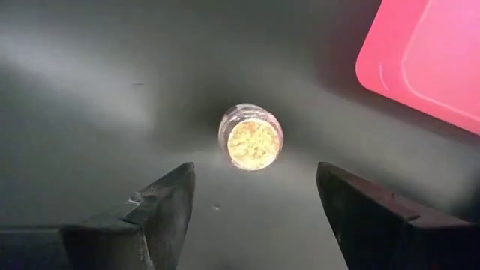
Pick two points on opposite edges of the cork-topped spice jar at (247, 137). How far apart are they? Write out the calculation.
Real size ≈ 3.7 cm
Endpoints: (225, 153), (276, 119)
Apparent size = √((276 - 225)² + (153 - 119)²) = 61 px
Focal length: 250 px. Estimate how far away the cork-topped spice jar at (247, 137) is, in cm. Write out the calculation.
Depth = focal length · real size / apparent size = 250 · 3.7 / 61 = 15.2 cm
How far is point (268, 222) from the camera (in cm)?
21.6
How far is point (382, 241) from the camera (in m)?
0.07
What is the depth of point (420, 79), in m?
0.19
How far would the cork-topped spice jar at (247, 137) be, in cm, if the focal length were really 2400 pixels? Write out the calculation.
Depth = focal length · real size / apparent size = 2400 · 3.7 / 61 = 145.6 cm
